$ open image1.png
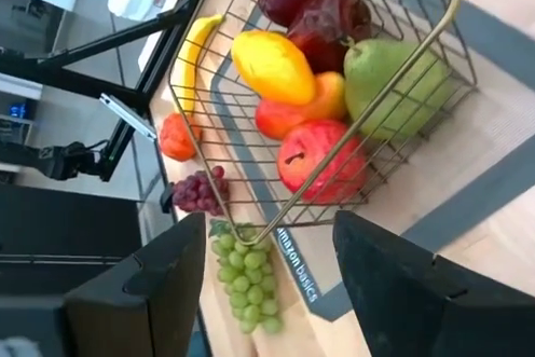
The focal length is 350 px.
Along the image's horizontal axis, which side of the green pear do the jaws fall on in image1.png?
left
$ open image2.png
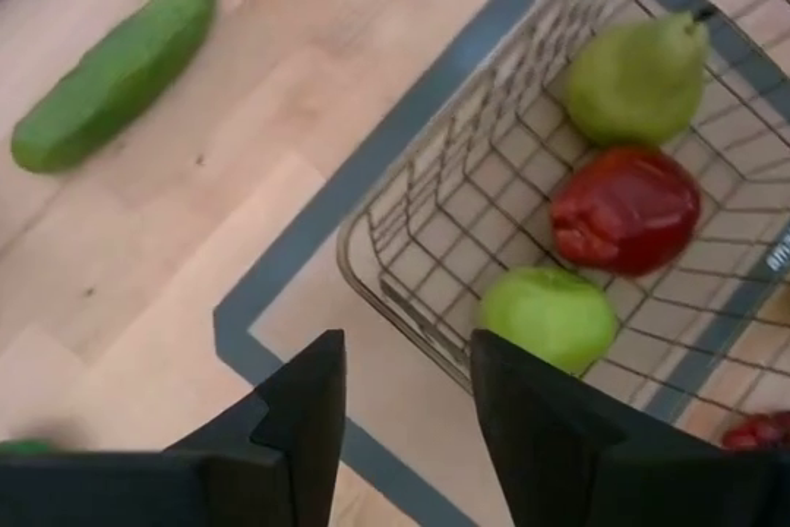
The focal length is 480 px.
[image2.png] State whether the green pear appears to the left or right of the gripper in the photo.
right
